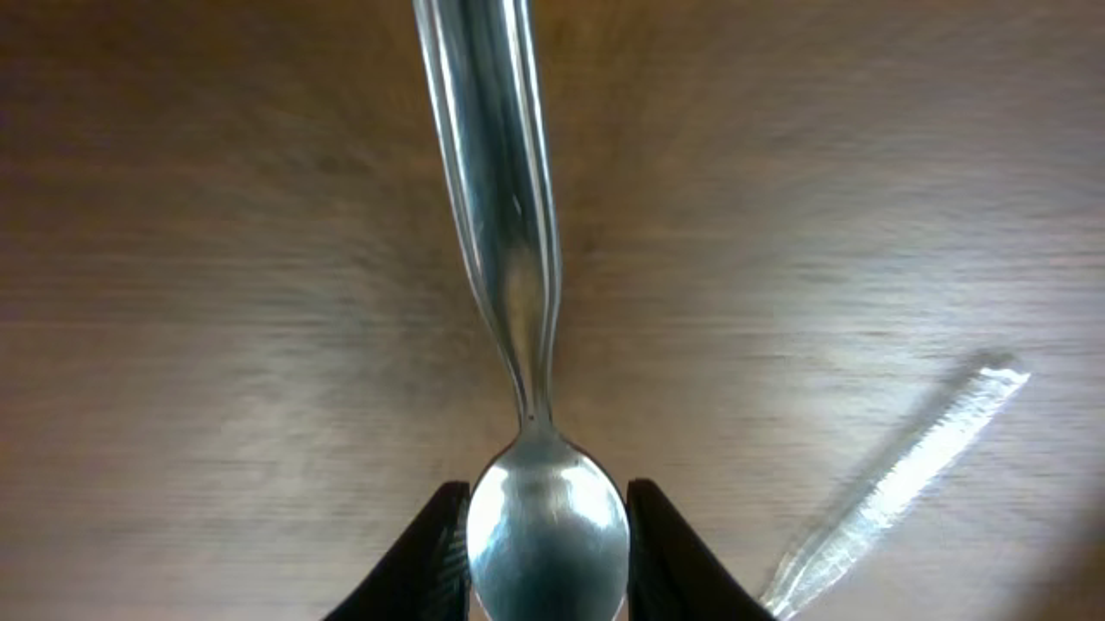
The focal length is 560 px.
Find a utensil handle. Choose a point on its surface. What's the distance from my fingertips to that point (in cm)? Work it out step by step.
Where the fingertips would meet: at (549, 510), depth ≈ 9.5 cm
Utensil handle: at (473, 31), depth ≈ 7.6 cm
Forward = object depth - fingertip depth = 7.6 - 9.5 = -1.9 cm
Right of the fingertips ≈ -1.0 cm
Down from the fingertips ≈ -7.2 cm
Distance = √(forward² + right² + down²) = √((-1.9)² + (-1.0)² + (-7.2)²) = 7.5 cm
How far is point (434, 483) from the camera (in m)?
0.123
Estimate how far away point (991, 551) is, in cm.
13.7
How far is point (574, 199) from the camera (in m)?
0.090
